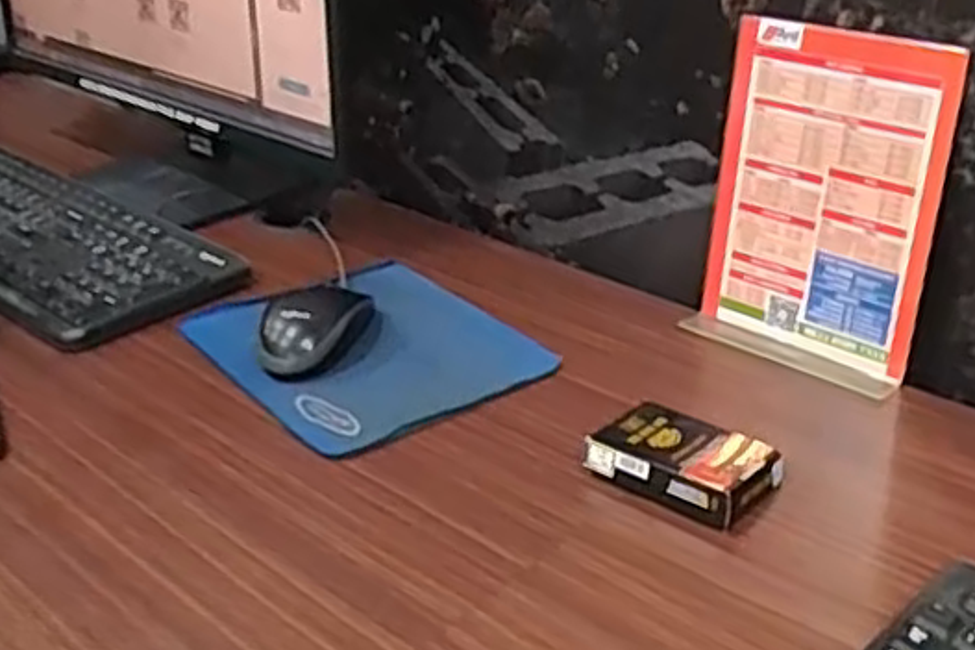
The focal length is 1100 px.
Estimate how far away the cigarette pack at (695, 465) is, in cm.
60.2
